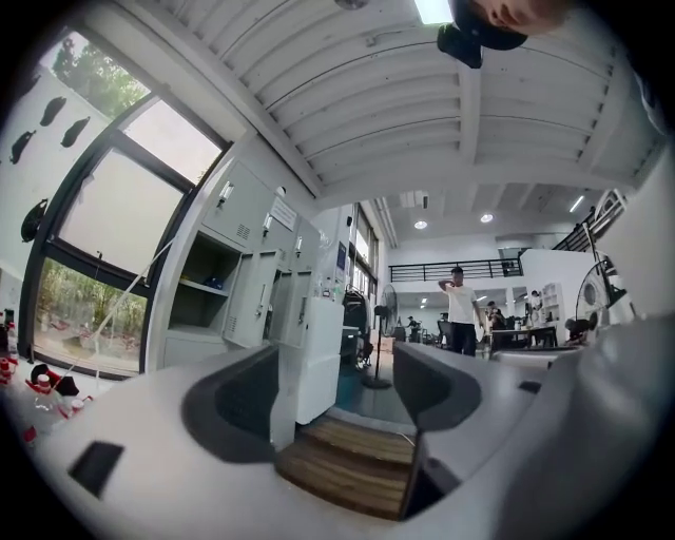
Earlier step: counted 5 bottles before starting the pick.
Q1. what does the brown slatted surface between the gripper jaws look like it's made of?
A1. wood

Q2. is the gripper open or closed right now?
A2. The gripper is open.

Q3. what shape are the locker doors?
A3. tall rectangles

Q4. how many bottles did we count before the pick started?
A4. 5 bottles

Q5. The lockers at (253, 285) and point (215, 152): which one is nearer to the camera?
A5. the lockers at (253, 285)

